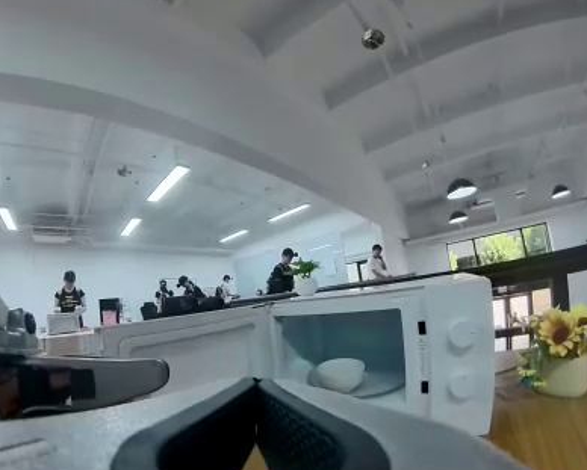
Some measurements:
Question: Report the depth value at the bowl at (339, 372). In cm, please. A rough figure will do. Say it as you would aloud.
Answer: Forty-two centimetres

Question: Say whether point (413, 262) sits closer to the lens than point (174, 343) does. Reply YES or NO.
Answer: NO

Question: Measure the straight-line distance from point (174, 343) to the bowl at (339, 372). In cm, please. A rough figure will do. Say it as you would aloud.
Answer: Thirty-four centimetres

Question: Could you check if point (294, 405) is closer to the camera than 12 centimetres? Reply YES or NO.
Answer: YES

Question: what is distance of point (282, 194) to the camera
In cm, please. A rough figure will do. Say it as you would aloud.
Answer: Five hundred five centimetres

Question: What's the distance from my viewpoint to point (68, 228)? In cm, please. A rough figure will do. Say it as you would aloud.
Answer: Three hundred ninety centimetres

